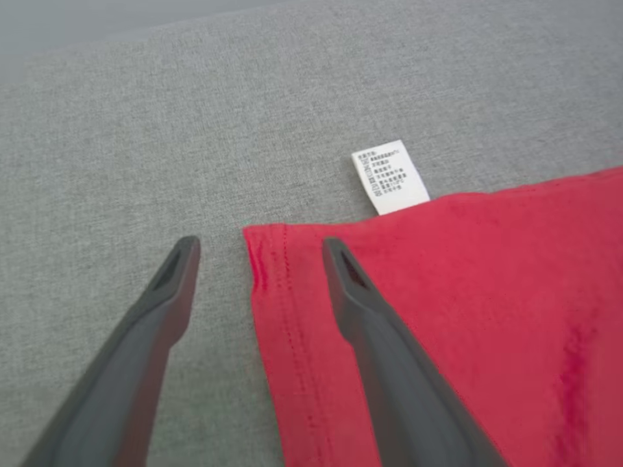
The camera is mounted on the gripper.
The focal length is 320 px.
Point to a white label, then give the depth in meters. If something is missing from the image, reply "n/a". [391, 177], 0.151 m
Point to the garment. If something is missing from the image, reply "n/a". [505, 312]
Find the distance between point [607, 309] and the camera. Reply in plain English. 0.148 m or so.
